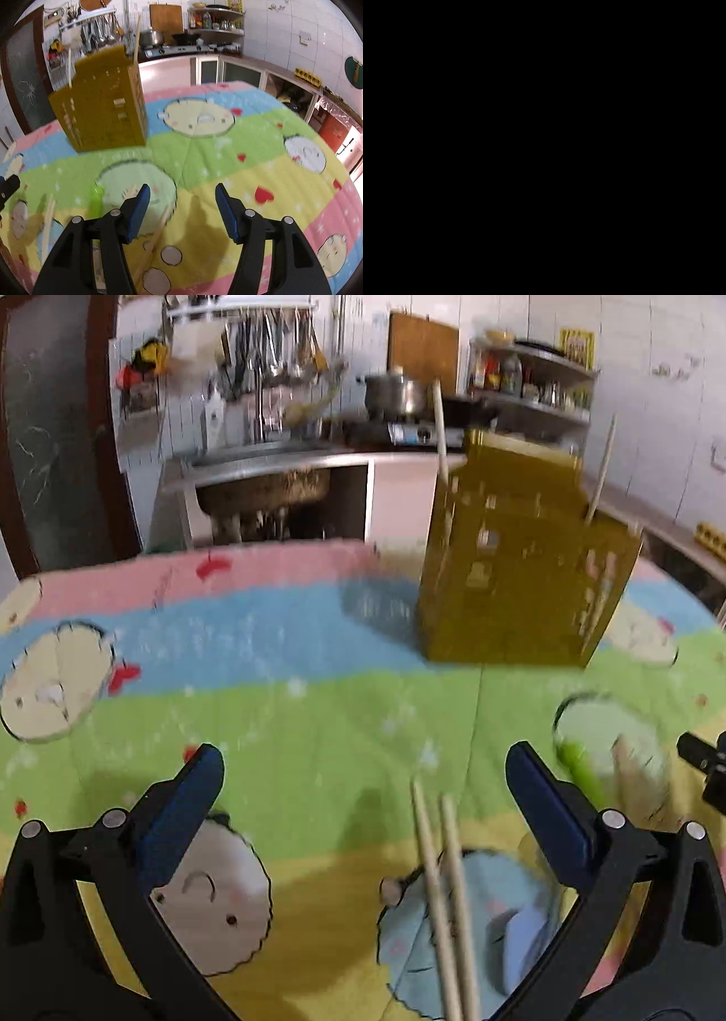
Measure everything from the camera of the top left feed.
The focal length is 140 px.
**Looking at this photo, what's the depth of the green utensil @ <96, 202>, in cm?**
14.4 cm

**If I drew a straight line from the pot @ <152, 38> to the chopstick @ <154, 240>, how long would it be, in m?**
1.359 m

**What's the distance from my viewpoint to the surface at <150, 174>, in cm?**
18.5 cm

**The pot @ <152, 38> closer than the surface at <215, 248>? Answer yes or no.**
no

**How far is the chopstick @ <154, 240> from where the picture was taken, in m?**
0.124 m

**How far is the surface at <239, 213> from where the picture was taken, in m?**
0.074 m

